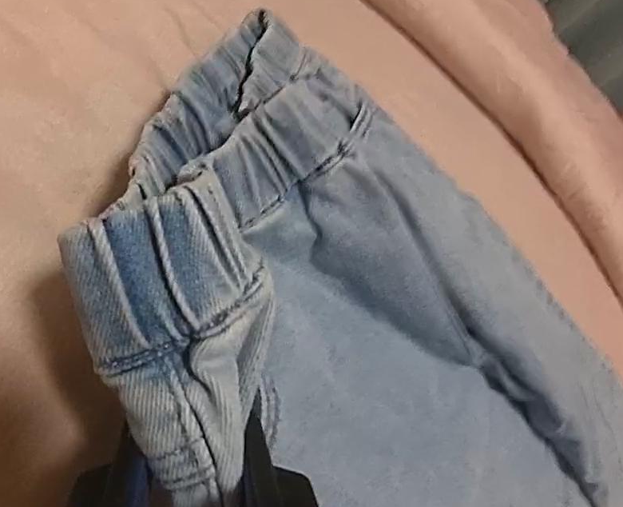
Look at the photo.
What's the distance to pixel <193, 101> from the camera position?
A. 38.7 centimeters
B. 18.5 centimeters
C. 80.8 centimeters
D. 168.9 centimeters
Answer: B.
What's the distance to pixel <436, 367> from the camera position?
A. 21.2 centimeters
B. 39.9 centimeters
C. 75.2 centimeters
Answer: A.
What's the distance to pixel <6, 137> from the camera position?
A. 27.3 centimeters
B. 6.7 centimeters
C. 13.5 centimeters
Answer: C.
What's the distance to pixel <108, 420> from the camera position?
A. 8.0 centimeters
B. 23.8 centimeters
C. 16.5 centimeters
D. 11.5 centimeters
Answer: D.
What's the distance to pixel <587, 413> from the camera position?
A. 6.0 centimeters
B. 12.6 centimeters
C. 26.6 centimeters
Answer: C.
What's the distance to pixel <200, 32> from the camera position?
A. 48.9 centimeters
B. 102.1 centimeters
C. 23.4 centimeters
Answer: C.
